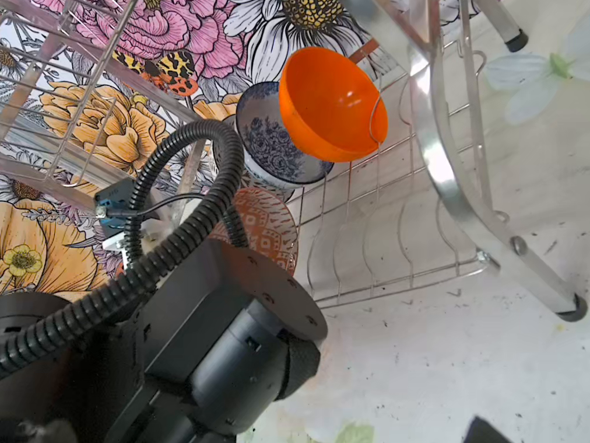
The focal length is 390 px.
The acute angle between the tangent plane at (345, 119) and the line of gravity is 34°.
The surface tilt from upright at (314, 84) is 2°.
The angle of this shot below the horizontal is 32°.
